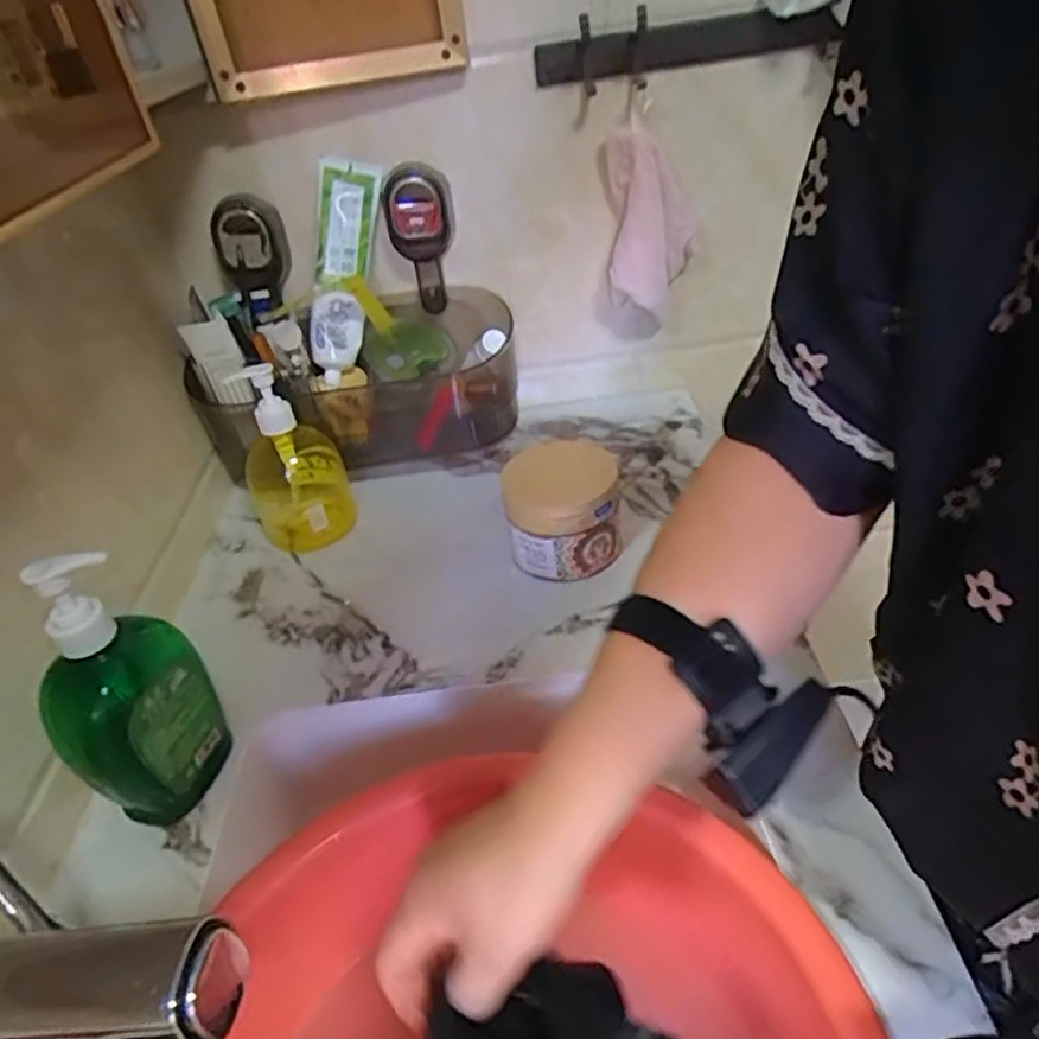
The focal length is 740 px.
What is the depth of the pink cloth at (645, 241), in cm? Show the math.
Edges: (635, 115), (631, 339)
True size ≈ 21.8 cm
Size in the image = √((635 − 631)² + (339 − 115)²) = 224 px
Depth = focal length × true size / size in the image = 740 × 21.8 / 224 = 72.0 cm
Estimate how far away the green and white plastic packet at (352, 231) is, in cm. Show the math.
Edges: (347, 160), (338, 287)
True size ≈ 11.7 cm
Size in the image = √((347 − 338)² + (287 − 160)²) = 127 px
Depth = focal length × true size / size in the image = 740 × 11.7 / 127 = 68.2 cm
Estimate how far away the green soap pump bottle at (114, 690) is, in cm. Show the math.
Edges: (20, 570), (220, 773)
True size ≈ 16.8 cm
Size in the image = √((220 − 20)² + (773 − 570)²) = 285 px
Depth = focal length × true size / size in the image = 740 × 16.8 / 285 = 43.6 cm
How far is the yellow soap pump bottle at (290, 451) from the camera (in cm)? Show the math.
Edges: (258, 364), (320, 549)
True size ≈ 17.3 cm
Size in the image = √((320 − 258)² + (549 − 364)²) = 195 px
Depth = focal length × true size / size in the image = 740 × 17.3 / 195 = 65.7 cm
